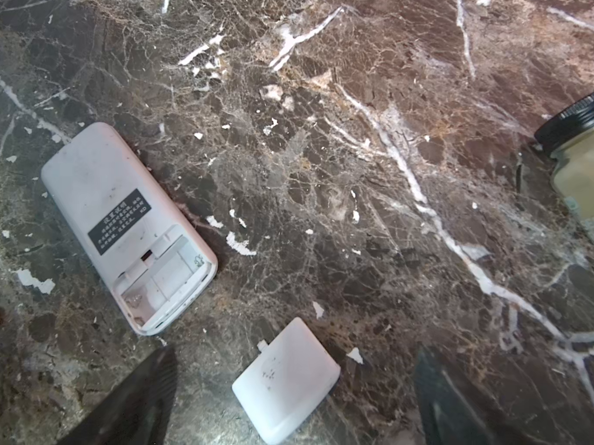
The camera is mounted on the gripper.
[request] If the remote control slid a bit rightward in the camera's view, would the room between it and the gripper become smaller or larger?
[reply] Smaller.
[request] Panning which way, left or right, would be a mistake if you want the remote control centred in the shot?
[reply] Right.
